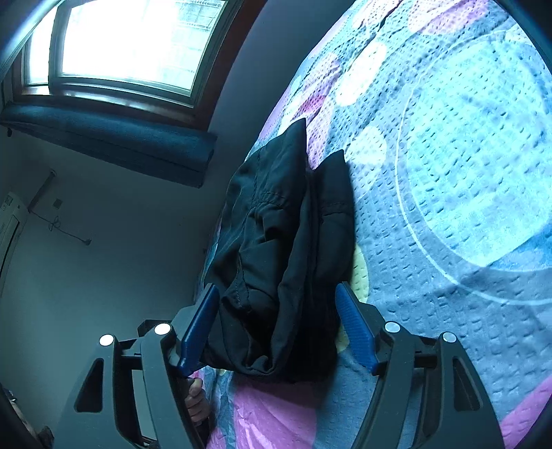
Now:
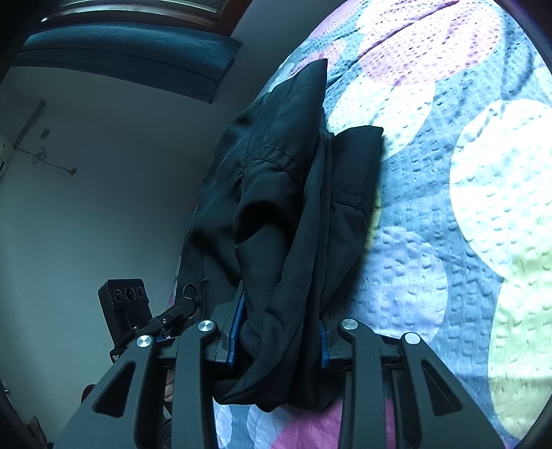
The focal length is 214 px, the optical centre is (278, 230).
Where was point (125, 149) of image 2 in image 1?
[134, 223]
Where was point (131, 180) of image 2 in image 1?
[142, 250]
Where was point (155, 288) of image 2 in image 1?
hidden
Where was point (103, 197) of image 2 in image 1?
[119, 264]
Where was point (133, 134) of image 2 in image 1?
[140, 210]
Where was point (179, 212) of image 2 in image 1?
[186, 276]
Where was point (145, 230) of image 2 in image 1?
[158, 293]
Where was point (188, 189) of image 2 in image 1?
[192, 256]
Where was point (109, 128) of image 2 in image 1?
[118, 204]
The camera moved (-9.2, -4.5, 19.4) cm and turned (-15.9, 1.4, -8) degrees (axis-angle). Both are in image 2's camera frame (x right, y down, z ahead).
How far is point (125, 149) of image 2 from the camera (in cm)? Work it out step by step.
Match in image 1: (134, 223)
Lens distortion: too large to triangulate
Estimated depth ≈ 98.8 cm
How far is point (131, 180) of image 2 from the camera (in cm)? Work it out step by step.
Match in image 1: (142, 250)
Lens distortion: too large to triangulate
Estimated depth ≈ 102.6 cm
